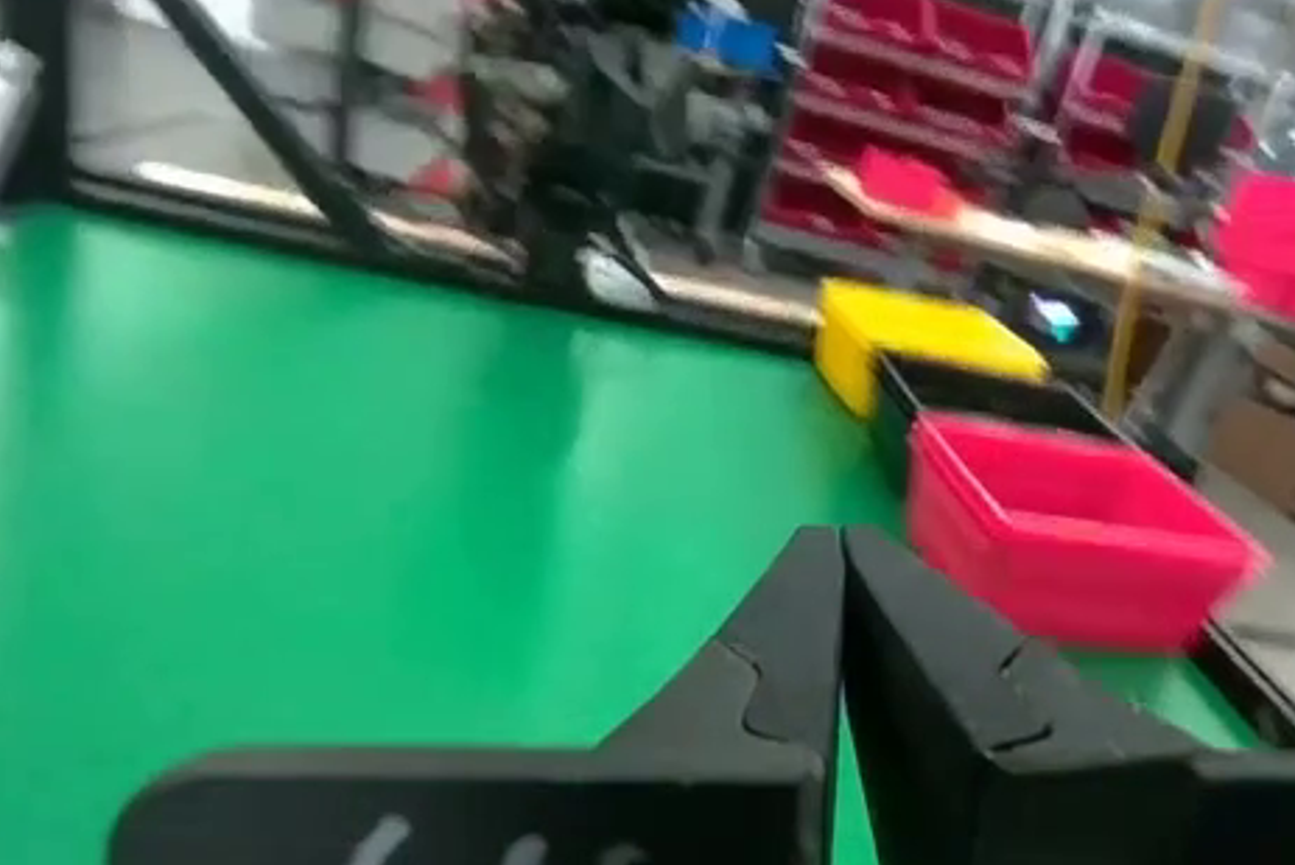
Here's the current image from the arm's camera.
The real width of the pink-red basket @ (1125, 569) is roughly 17 cm.
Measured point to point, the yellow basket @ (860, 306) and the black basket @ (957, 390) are 12 cm apart.
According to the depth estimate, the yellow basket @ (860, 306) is 71 cm from the camera.
